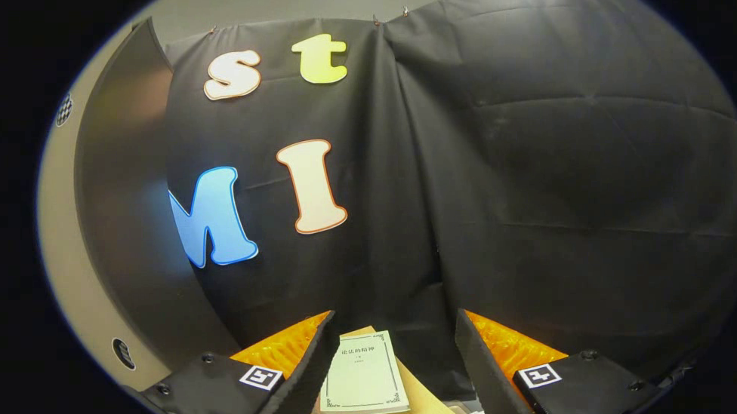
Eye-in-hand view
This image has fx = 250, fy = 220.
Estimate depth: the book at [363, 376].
375 mm
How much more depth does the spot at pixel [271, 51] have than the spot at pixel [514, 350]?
567 mm
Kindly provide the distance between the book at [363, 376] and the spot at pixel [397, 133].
776 mm
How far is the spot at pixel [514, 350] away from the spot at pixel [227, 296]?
753 mm
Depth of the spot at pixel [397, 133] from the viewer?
756 mm
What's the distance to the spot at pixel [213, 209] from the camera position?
574 mm
